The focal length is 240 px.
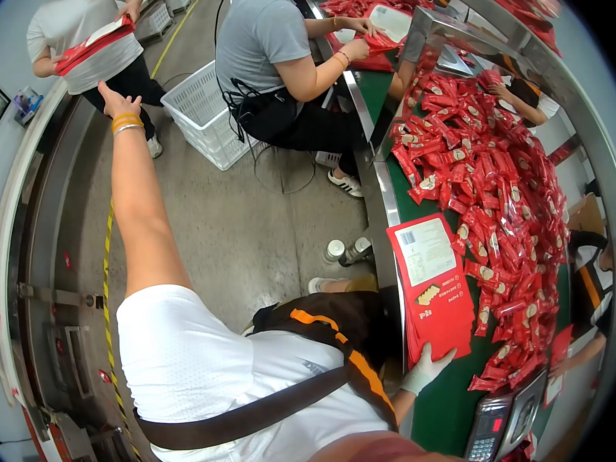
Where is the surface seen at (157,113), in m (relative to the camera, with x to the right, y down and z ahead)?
(-1.185, -0.959, 1.442)

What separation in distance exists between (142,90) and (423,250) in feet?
4.931

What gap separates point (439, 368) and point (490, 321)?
0.866ft

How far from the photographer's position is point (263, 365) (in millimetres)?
185

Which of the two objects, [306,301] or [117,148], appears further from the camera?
[306,301]

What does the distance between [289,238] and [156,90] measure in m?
1.186

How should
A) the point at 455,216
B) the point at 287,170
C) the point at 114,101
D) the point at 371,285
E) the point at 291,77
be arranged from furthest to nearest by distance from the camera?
the point at 287,170 → the point at 371,285 → the point at 455,216 → the point at 291,77 → the point at 114,101

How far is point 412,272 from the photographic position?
54.5 centimetres

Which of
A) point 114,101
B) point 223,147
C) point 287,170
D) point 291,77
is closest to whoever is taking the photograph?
point 114,101

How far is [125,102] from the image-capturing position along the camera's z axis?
0.292 metres

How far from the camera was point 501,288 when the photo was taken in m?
0.514

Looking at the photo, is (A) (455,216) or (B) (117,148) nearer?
(B) (117,148)

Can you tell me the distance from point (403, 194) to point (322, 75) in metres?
0.401

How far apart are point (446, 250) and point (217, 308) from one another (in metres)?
1.069

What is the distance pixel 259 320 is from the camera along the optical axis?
0.504m

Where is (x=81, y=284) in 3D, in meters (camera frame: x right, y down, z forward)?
(-1.486, 0.366, 0.995)

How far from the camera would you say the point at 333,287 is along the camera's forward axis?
0.981m

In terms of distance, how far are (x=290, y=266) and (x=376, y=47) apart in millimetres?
1040

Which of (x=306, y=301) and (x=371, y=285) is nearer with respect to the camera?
(x=306, y=301)

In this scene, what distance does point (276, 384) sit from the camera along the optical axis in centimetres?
17.0

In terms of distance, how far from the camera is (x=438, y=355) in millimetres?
463

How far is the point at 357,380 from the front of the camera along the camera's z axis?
0.854 ft

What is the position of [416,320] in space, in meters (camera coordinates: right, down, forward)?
(0.272, 0.218, 0.512)
